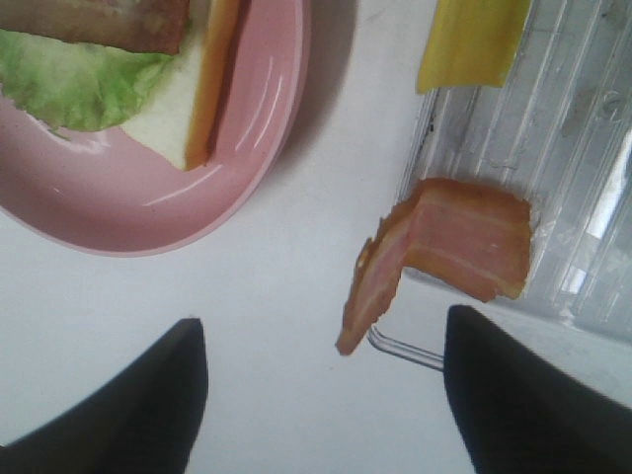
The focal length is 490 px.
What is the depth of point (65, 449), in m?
0.068
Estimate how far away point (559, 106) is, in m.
0.193
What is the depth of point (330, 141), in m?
0.223
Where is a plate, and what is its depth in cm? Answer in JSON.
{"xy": [97, 193], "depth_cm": 25.7}
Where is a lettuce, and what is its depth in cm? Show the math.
Position in the image: (82, 86)
Opposite edges: (73, 128), (86, 43)
Span in pixels = √((86 - 73)² + (128 - 43)²) = 86 px
Actual span ≈ 3.7 cm
Distance from the camera = focal length · actual span / span in pixels = 490 · 3.7 / 86 = 21.1 cm
